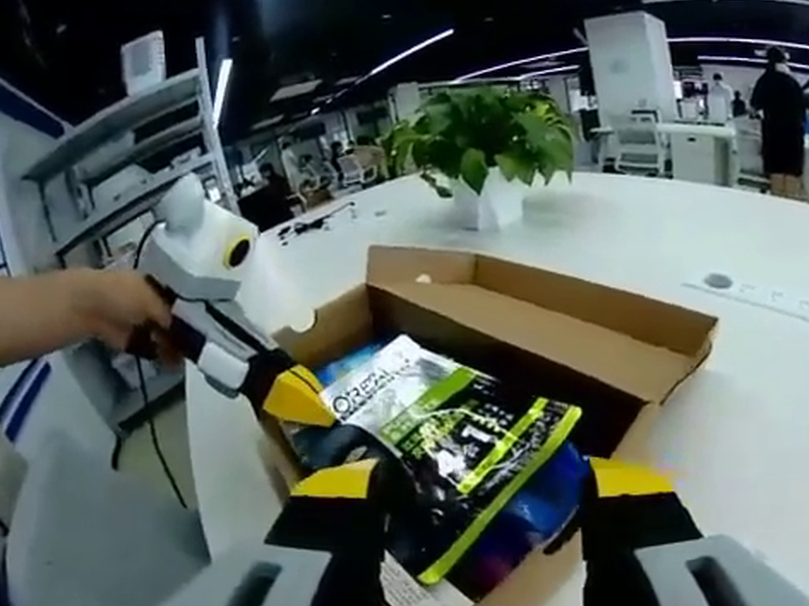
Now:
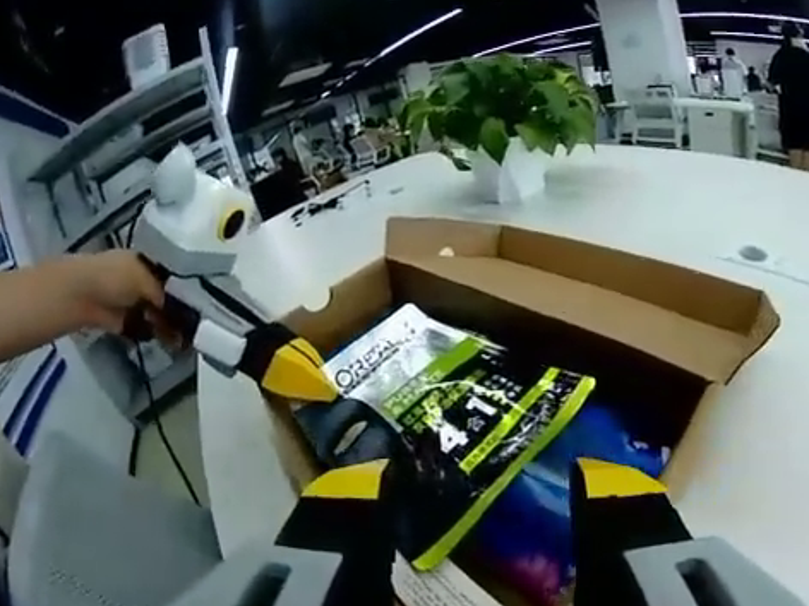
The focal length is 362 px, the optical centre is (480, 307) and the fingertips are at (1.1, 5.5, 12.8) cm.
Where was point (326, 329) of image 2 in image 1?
[310, 349]
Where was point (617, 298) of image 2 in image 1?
[576, 324]
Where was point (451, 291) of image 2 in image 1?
[424, 317]
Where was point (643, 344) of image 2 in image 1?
[584, 367]
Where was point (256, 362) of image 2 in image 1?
[257, 385]
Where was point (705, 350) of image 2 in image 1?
[649, 371]
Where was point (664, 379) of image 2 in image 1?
[603, 399]
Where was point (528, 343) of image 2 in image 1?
[488, 366]
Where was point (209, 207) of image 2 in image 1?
[217, 236]
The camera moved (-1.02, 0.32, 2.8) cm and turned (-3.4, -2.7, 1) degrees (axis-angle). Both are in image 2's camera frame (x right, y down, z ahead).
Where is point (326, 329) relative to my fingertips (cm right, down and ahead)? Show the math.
In image 1: (310, 349)
Lens distortion: small
With the camera's turn undone = (310, 349) rotated by (3.4, 2.7, -1) degrees = (332, 329)
Shift in x = 332 - 326 = 6 px, too small to triangulate
Depth by eye: about 30.1 cm
Right of the camera: about -13.7 cm
Down from the camera: about 2.0 cm
From the fingertips = (right, down, depth) - fingertips = (-13.7, 2.0, 30.1) - (1.1, 5.5, 12.8) = (-14.8, -3.5, 17.3) cm
Between the fingers? no
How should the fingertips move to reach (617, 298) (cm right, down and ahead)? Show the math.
In image 1: (576, 324)
Lens distortion: too large to triangulate
Depth by eye: about 29.5 cm
Right of the camera: about 11.8 cm
Down from the camera: about -0.7 cm
From the fingertips = (right, down, depth) - fingertips = (11.8, -0.7, 29.5) - (1.1, 5.5, 12.8) = (10.7, -6.2, 16.7) cm
Between the fingers? no
